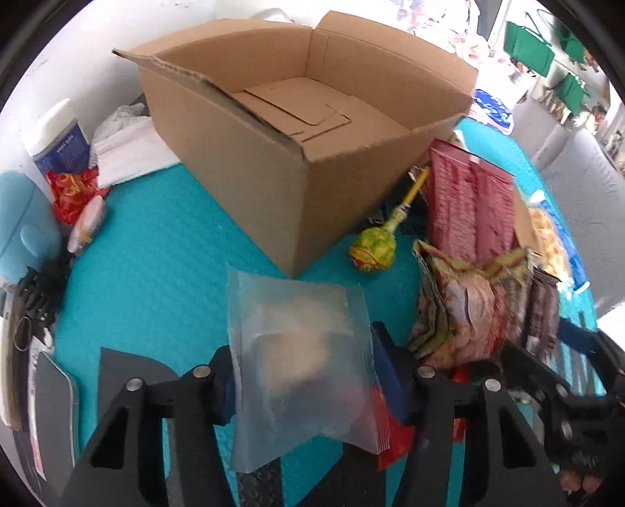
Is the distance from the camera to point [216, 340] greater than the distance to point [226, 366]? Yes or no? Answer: yes
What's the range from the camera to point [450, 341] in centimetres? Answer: 8.7cm
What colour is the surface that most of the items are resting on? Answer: They are resting on a turquoise surface.
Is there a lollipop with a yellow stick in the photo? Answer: Yes, there is a lollipop with a yellow stick.
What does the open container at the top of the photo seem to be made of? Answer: It seems to be made of brown cardboard.
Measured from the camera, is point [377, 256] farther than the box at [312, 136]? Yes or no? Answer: no
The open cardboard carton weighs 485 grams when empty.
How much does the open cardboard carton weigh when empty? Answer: It weighs 485 grams when empty.
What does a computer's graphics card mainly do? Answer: It mainly processes and produces the images shown on the screen.
